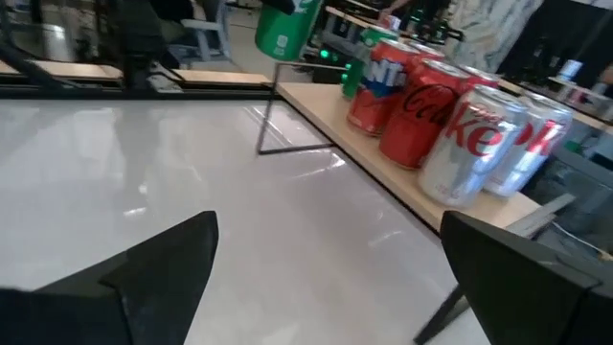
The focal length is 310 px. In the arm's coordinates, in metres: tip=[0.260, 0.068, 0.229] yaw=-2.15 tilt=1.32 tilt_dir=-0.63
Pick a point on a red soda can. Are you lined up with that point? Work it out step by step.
Red soda can: at (384, 77)
Spot straight below the gripper: below the image
Offset right in the image ≈ 0.099 m
Offset up in the image ≈ 0.314 m
Image right, in the arm's axes = (cos(yaw), sin(yaw)) = (cos(-2.15), sin(-2.15)) = (-0.547, -0.837)
Image up, in the arm's axes = (-sin(yaw), cos(yaw)) = (0.837, -0.547)
Move = offset right * image right + offset up * image up = 0.099 * (-0.547, -0.837) + 0.314 * (0.837, -0.547) = (0.209, -0.255) m
New position = tip + move = (0.260, 0.068) + (0.209, -0.255) = (0.469, -0.187) m
Distance to move = sqrt(0.209^2 + (-0.255)^2) = 0.330 m
Lined up (within 0.02 m)? 0.330 >= 0.02, so no
